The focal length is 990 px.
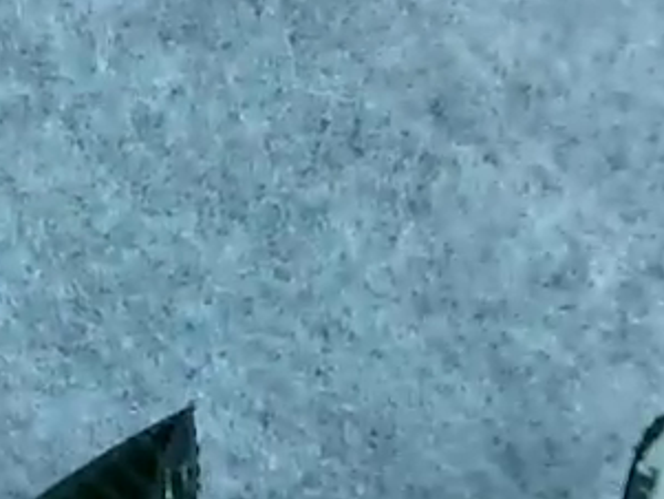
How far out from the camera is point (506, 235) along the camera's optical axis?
134mm

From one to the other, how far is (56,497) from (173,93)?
0.058m

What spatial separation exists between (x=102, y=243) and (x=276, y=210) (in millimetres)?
25

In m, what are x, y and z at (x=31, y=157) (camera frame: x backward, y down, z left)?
(-0.138, -0.013, 0.042)

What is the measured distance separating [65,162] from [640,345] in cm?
8.1

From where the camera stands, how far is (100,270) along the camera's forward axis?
138mm

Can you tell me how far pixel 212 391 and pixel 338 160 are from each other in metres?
0.036

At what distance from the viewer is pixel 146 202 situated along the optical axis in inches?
5.40

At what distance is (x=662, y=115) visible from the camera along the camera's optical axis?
0.432 ft

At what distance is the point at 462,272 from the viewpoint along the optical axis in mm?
134

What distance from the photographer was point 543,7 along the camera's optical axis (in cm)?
13.2

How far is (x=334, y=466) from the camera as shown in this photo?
136 mm

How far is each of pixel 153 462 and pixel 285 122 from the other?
49 mm

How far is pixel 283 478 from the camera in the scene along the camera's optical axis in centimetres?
13.7

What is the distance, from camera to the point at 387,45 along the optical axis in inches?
5.28

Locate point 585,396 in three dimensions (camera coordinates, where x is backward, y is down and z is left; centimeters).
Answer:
(-13.3, 1.9, -3.3)

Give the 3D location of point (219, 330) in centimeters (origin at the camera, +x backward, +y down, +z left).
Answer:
(-13.7, 1.1, 1.6)

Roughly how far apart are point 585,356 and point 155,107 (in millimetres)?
67
